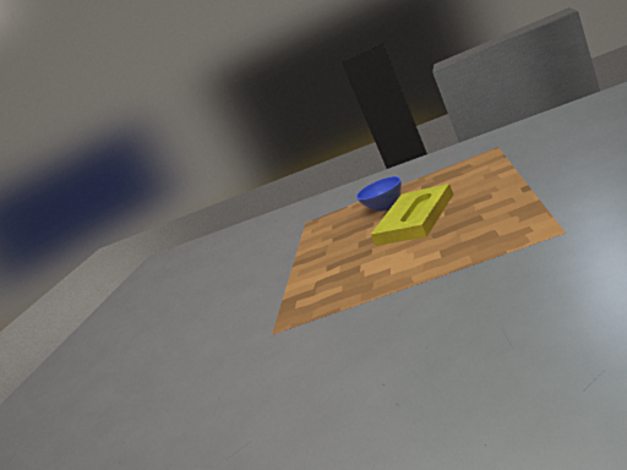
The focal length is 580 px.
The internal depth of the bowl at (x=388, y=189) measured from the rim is 3.3 centimeters.
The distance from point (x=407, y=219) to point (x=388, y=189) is 15.7 centimeters.
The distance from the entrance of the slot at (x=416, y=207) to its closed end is 1.0 centimeters.
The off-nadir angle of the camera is 72°.
